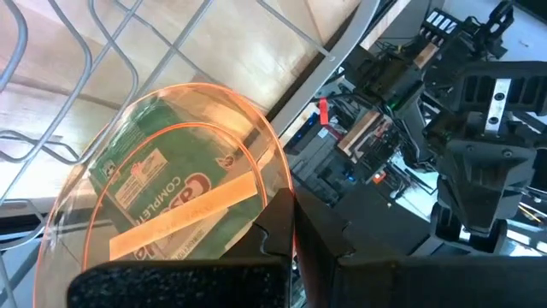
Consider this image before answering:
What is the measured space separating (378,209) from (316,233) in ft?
13.12

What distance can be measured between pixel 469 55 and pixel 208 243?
6.891ft

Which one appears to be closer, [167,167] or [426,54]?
[167,167]

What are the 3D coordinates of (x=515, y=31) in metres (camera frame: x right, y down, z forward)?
(2.134, -1.057, 2.425)

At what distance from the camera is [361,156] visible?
2.48 m

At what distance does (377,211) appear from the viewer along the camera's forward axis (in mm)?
3736

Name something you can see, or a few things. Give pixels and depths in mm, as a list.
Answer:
- orange plate [162,180]: 142 mm

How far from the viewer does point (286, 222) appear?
0.248 ft

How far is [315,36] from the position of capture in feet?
1.37

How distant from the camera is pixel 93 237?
14.1cm

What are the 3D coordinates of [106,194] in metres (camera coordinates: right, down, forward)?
(-0.087, 0.022, 0.146)

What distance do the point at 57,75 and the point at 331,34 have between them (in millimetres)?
379

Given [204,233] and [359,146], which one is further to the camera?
[359,146]

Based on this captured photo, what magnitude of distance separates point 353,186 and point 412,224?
88.2cm

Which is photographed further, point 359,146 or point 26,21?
point 359,146

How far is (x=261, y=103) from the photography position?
17.41 inches

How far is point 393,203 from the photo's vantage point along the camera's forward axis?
3.64 m

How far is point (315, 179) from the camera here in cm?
380.5
